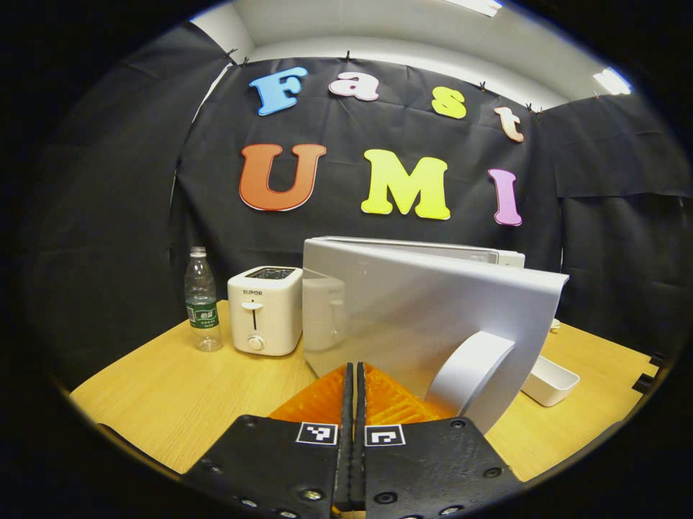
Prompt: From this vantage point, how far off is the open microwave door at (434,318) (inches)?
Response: 5.1 in

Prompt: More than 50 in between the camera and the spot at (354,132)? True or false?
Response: False

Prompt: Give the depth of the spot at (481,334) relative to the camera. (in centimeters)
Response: 10.0 cm

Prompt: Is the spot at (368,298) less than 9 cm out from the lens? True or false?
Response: False

